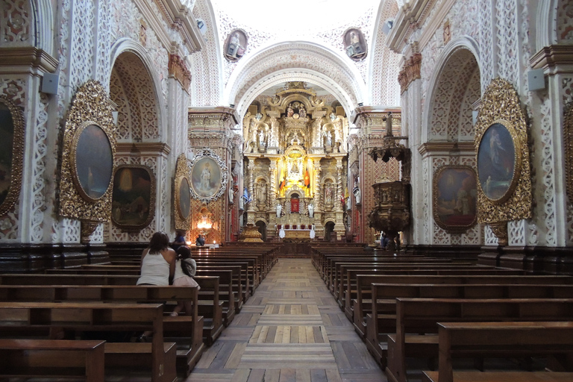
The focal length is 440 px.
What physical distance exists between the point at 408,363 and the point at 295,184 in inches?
1065

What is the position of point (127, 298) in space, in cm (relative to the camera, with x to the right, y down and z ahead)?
(-114, 77, 315)

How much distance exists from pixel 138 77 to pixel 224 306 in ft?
20.9

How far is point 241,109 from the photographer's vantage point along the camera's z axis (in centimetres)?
2227

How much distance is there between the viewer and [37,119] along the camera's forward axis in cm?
530

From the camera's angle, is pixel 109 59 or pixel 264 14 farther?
pixel 264 14

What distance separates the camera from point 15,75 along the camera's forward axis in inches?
208

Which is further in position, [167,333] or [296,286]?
[296,286]

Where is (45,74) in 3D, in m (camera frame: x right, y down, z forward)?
(-3.00, -1.45, 5.44)

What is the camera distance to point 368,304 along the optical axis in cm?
455

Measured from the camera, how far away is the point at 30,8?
17.5 ft

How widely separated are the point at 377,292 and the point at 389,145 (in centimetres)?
838

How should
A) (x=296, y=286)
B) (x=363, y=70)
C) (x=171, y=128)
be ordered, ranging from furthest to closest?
(x=363, y=70), (x=171, y=128), (x=296, y=286)

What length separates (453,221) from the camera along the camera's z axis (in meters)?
9.48

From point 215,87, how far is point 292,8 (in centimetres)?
527

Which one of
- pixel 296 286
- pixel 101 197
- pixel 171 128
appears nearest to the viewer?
pixel 101 197

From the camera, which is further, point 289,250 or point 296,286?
point 289,250

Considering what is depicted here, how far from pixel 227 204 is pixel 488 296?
16717 millimetres

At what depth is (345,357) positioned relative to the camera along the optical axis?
3557mm

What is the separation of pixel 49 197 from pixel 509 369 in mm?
5255

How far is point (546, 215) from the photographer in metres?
5.28

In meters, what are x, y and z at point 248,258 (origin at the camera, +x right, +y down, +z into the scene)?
(-0.67, 1.19, 7.73)

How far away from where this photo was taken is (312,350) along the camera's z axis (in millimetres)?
3727
